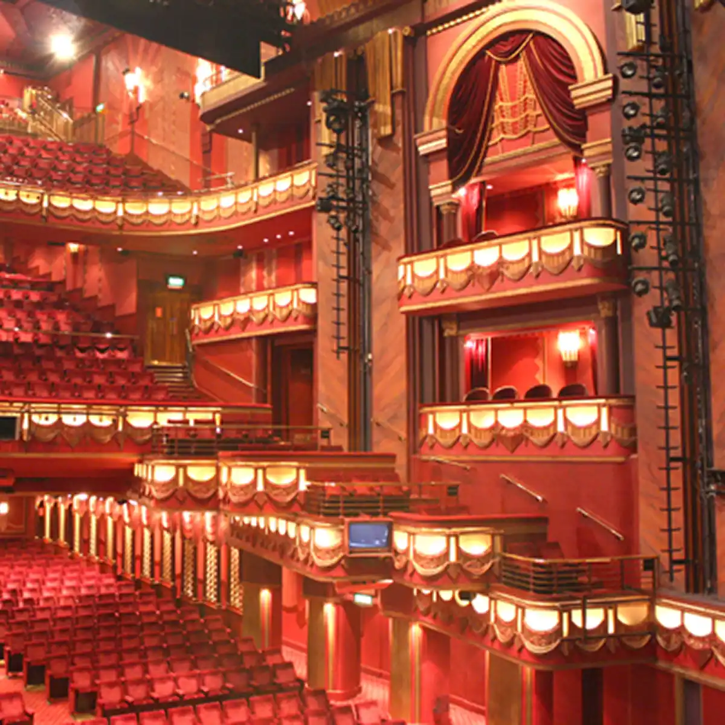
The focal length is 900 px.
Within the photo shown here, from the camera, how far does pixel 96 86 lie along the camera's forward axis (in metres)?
25.2

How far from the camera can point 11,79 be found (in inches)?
1061

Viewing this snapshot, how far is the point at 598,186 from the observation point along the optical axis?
1226 cm

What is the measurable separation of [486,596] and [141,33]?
429 inches

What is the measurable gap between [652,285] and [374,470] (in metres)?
4.84

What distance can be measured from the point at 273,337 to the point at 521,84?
6.88 meters

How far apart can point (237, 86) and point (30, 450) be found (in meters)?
8.43

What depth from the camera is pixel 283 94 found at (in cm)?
1714

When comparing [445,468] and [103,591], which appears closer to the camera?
[445,468]

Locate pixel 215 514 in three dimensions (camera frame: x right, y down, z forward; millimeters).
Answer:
(-2589, 2685, 15922)

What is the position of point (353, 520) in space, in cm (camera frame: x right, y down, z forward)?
(-11, 190, 1083)

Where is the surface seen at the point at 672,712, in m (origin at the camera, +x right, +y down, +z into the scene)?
(3.38, 3.82, 9.84)

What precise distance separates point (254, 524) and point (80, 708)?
11.6 feet

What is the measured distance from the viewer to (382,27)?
1495 centimetres

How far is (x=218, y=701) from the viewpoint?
1091 cm

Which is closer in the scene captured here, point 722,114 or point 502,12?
point 722,114

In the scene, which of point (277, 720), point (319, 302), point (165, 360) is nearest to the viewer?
point (277, 720)

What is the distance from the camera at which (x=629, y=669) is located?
10219 mm

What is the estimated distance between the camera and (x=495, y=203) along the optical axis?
50.8ft

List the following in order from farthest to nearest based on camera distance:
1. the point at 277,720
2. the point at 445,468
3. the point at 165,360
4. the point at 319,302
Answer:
the point at 165,360 → the point at 319,302 → the point at 445,468 → the point at 277,720

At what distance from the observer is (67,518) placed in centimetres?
2312

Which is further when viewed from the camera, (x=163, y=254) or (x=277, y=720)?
(x=163, y=254)

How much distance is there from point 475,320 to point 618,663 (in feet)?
18.5
